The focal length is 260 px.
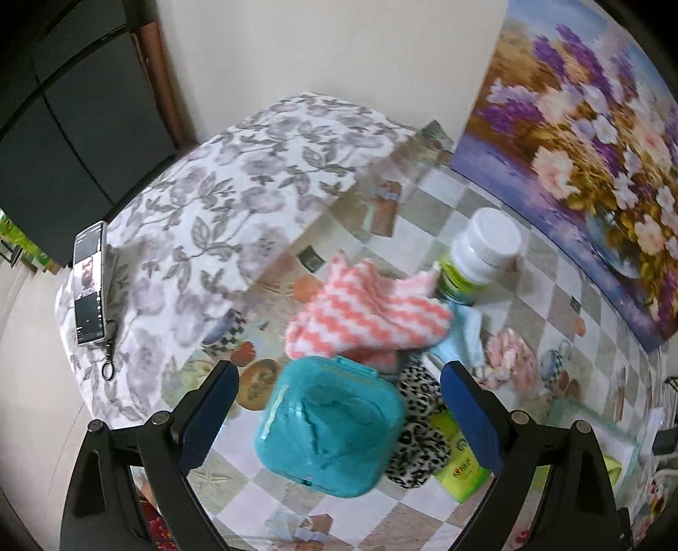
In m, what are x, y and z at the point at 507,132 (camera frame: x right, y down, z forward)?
(0.239, -0.223, 0.258)

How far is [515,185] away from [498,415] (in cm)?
37.4

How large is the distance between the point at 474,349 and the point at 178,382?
0.283 m

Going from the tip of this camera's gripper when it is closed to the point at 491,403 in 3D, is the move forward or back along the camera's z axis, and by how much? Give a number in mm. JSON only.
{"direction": "back", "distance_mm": 56}

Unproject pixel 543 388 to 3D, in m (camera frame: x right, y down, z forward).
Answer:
(0.242, 0.114, 0.219)

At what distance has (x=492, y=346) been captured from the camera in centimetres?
22.2

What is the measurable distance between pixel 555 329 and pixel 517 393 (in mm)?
108

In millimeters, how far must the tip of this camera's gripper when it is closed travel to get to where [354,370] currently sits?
30

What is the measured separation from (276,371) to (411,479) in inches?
5.88

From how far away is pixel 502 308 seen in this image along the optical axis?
10.25 inches

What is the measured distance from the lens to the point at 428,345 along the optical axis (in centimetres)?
20.3

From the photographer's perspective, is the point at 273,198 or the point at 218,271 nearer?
the point at 218,271

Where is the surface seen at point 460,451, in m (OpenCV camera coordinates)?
(0.108, 0.141, 0.178)

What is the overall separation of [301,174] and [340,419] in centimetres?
31.6

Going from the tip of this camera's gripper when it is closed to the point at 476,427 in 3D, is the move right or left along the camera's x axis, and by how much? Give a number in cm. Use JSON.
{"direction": "right", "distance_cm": 4.9}

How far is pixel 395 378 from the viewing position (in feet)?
0.757

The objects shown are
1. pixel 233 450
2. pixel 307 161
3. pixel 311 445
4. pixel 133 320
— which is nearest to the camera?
pixel 311 445

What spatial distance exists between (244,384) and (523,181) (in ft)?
1.453

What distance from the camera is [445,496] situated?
0.179 metres

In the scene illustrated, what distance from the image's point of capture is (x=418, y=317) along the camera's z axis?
20.9cm

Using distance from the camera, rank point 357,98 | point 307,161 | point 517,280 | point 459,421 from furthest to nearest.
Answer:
point 357,98
point 307,161
point 517,280
point 459,421

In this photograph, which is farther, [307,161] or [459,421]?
[307,161]

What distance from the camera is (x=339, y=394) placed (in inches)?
5.62

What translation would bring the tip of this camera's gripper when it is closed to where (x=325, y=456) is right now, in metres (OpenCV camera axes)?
(-0.007, 0.060, -0.003)

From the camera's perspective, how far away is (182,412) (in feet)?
0.226

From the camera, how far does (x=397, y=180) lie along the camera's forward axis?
325mm

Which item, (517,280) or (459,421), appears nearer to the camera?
(459,421)
